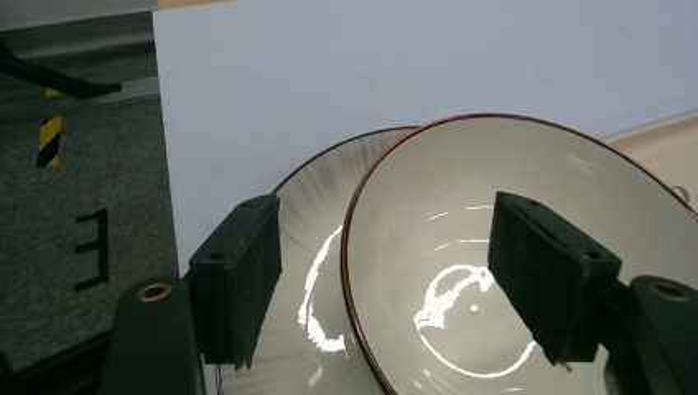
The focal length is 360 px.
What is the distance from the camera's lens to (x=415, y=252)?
17.2cm

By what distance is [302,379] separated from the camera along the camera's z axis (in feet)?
0.464

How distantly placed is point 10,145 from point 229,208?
1346 millimetres

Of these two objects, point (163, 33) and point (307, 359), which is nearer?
point (307, 359)

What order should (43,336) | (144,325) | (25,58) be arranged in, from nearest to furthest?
1. (144,325)
2. (43,336)
3. (25,58)

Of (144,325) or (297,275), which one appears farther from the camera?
(297,275)

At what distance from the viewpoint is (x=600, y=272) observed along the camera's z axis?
0.214ft

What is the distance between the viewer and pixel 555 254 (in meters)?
0.073

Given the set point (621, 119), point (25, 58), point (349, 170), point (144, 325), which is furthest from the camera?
point (25, 58)

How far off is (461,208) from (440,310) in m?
0.051

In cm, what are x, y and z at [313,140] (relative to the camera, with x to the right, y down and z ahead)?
(-2.2, -3.4, 21.6)

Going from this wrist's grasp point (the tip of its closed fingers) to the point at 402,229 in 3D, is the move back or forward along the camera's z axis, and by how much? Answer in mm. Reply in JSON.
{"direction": "forward", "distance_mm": 54}

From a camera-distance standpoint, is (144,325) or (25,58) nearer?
(144,325)

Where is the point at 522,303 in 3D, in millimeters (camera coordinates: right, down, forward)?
(42, 26, 86)

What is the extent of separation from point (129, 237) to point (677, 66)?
110.5 cm

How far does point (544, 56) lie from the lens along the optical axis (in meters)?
0.270

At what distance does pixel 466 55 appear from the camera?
0.267 metres

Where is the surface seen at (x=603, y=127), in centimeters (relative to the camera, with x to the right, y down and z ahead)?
(16.6, -4.6, 23.2)

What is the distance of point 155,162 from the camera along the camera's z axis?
108.0cm

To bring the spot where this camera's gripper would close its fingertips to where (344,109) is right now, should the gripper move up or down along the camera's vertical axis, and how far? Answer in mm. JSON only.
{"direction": "up", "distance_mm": 64}

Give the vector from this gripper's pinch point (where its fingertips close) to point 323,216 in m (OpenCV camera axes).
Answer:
(-0.022, 0.001, 0.058)

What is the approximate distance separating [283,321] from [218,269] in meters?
0.094

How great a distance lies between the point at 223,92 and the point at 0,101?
145.5 centimetres

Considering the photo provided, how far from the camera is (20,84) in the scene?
4.007 feet

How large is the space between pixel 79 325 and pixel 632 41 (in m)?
1.119

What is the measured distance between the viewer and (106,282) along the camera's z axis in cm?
89.7

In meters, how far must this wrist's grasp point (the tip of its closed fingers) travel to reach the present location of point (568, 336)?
0.059
